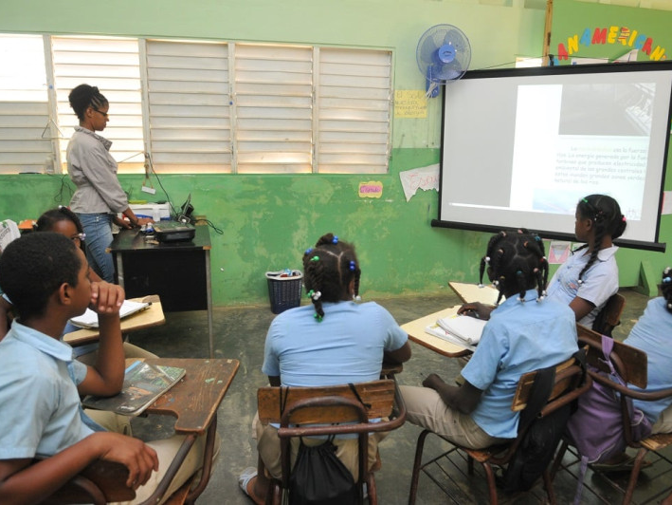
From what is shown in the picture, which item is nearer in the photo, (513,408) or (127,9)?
(513,408)

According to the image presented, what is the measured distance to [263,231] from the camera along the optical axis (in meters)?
4.51

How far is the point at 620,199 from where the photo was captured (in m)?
3.72

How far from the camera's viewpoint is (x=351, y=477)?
4.86ft

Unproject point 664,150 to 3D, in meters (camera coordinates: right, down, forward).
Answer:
(2.37, -0.73, 3.50)

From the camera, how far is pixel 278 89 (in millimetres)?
4349

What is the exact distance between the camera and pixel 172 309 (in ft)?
11.1

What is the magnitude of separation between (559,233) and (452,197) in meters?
1.02

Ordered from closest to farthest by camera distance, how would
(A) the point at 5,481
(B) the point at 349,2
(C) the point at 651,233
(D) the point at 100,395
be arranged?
(A) the point at 5,481 < (D) the point at 100,395 < (C) the point at 651,233 < (B) the point at 349,2

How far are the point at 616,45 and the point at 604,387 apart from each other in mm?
3992

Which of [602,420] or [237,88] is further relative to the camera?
[237,88]

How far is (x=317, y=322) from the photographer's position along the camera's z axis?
1562 millimetres

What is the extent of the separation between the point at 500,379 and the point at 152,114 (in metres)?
3.66

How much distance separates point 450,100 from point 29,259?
392 cm

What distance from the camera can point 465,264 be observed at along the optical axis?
490 centimetres

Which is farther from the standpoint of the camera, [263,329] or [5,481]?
[263,329]

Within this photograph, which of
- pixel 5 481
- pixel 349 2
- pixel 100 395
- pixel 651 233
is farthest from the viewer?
pixel 349 2

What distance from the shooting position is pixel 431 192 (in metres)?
4.74

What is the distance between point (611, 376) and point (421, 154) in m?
3.17

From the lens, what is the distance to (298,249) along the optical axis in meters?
4.62

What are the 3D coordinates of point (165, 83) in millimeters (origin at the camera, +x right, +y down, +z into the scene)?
(-1412, -1403, 4178)

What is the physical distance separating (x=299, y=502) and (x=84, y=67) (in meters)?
3.90

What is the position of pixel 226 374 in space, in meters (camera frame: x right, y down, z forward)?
(-0.36, 0.40, 1.63)
